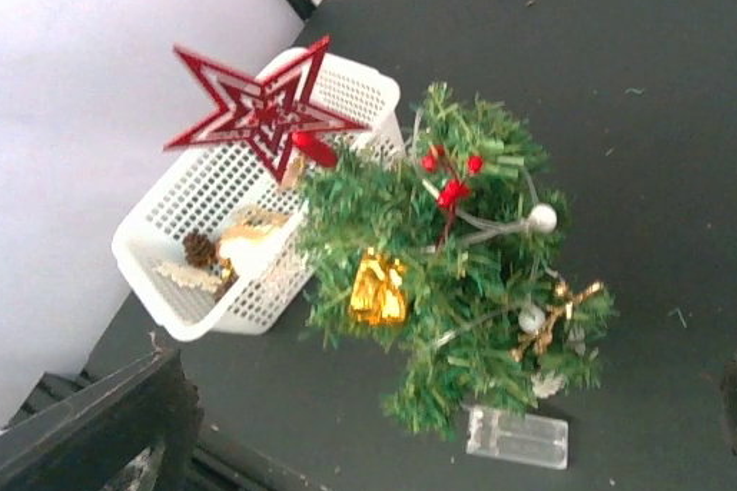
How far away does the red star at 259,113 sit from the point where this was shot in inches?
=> 9.2 inches
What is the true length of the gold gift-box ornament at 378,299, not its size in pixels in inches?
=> 1.5 inches
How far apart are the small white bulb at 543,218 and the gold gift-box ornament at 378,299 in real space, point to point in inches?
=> 3.9 inches
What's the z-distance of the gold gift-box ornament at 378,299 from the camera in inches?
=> 11.6 inches
